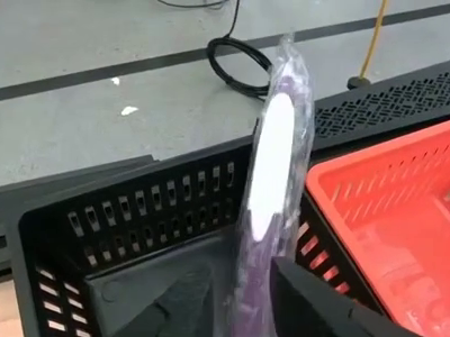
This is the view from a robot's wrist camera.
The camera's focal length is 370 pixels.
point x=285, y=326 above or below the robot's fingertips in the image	Below
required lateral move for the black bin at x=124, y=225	Left
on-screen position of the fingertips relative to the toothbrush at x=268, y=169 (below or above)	Below
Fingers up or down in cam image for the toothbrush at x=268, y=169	Up
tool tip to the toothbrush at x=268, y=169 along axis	3.8 cm
